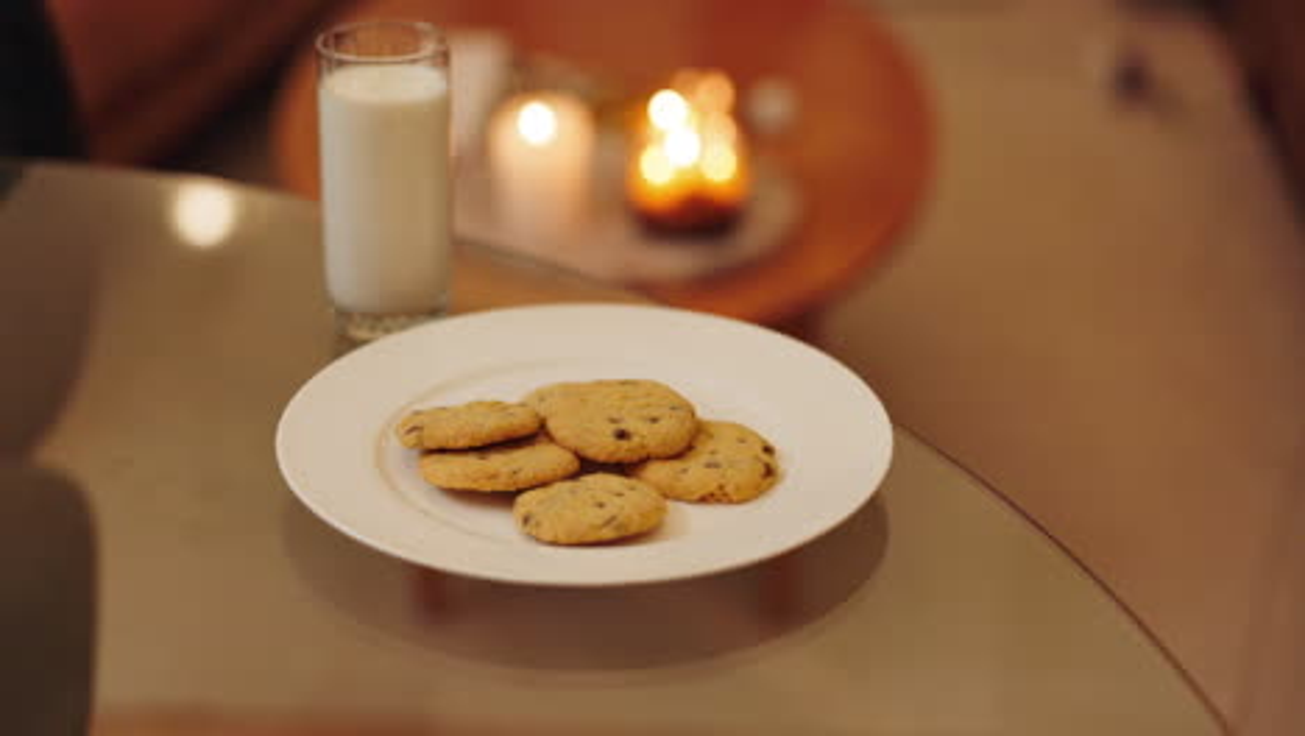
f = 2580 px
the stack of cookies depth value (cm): 105.7
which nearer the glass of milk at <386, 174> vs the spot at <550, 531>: spot at <550, 531>
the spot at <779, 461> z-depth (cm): 107.5
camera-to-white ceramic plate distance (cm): 116.5
